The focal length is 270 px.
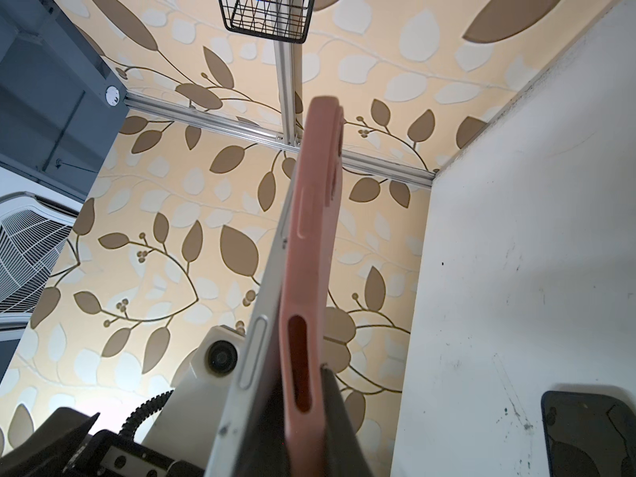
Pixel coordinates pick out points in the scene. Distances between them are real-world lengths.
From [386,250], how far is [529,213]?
1.345 ft

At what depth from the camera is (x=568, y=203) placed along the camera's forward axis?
12.38 inches

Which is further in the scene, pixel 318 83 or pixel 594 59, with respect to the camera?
pixel 318 83

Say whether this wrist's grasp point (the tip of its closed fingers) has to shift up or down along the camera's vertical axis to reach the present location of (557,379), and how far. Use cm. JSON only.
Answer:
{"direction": "down", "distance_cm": 8.2}

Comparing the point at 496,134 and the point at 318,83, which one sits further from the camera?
the point at 318,83

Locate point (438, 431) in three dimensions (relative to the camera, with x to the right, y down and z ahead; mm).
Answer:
(193, 292, 449)

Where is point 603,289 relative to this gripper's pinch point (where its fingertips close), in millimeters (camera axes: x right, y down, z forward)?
(265, -5, 162)

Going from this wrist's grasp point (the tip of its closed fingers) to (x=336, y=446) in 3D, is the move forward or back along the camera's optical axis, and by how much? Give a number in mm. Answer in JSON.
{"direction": "back", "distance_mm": 33}

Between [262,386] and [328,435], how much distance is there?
20 millimetres

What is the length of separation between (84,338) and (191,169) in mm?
501

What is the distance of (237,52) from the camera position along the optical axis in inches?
21.83

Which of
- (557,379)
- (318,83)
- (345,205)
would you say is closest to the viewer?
(557,379)

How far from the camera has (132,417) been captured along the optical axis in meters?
0.190

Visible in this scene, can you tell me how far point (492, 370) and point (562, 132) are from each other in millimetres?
298

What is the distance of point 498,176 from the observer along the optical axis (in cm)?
45.5

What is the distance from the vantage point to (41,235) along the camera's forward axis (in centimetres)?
172.6

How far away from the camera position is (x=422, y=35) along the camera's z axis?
432 mm

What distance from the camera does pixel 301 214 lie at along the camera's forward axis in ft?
0.254

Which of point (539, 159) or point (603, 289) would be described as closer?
point (603, 289)

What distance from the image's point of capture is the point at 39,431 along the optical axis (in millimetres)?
124

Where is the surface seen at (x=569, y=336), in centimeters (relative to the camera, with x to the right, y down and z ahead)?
(24.7, 9.0, 27.8)

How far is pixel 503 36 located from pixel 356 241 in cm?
49.1

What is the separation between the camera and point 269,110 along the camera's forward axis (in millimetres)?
705

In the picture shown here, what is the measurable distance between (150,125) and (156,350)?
0.624 meters

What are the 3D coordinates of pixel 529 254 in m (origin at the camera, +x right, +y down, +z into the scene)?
(0.266, 0.019, 0.352)

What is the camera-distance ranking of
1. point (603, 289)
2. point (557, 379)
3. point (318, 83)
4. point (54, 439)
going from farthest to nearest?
point (318, 83) > point (557, 379) > point (603, 289) > point (54, 439)

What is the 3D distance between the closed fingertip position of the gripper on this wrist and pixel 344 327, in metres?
0.643
